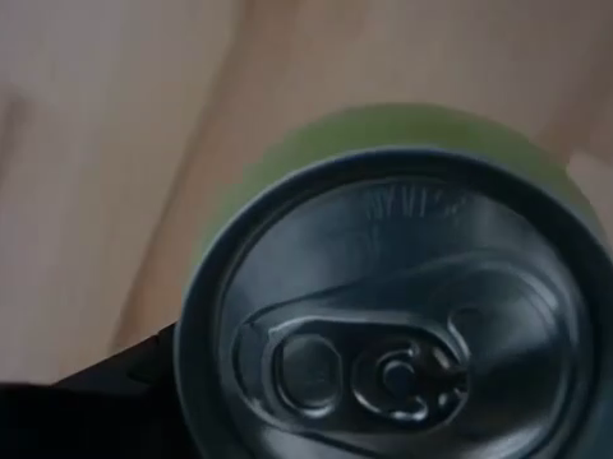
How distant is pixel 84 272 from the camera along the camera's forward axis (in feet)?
0.64

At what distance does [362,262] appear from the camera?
60 mm

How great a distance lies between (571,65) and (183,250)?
17.0cm

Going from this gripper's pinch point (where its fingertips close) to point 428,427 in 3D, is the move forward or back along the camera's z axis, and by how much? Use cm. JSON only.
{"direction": "back", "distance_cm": 4.8}

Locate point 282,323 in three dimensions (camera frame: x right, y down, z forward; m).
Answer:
(-0.003, 0.014, 0.062)

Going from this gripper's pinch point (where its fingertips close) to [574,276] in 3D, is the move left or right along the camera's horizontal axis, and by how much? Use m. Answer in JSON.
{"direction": "right", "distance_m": 0.018}

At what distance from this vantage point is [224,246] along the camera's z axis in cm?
6.4

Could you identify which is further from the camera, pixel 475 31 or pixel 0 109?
pixel 0 109

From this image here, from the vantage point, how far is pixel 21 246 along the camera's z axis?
198 mm

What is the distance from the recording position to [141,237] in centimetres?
18.6

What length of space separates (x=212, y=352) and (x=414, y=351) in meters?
0.03

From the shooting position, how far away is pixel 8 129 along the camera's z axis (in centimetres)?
19.0

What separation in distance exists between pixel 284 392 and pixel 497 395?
32 millimetres

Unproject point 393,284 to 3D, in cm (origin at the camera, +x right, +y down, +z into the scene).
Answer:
(1.3, 0.8, 5.9)

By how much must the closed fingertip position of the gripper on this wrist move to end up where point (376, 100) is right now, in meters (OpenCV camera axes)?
(0.006, -0.070, 0.050)

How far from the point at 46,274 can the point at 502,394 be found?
0.20m

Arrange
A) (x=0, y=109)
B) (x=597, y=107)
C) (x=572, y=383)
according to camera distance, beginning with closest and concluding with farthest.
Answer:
(x=572, y=383)
(x=597, y=107)
(x=0, y=109)

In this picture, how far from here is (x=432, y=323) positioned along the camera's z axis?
58 millimetres

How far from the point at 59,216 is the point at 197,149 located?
0.233 feet

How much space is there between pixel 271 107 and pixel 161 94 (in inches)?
1.81

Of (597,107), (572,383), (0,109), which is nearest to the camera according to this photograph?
(572,383)

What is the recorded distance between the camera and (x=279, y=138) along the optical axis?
0.17 metres

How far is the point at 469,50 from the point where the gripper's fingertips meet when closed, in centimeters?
10.4

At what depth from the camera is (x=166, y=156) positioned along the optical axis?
0.584ft

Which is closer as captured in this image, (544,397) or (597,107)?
(544,397)

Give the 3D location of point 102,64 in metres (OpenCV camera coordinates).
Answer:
(-0.082, -0.067, 0.177)

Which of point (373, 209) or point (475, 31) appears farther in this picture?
point (475, 31)
